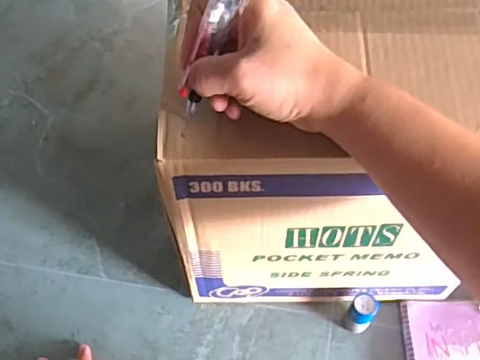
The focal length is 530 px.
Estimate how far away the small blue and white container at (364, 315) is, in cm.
60.3
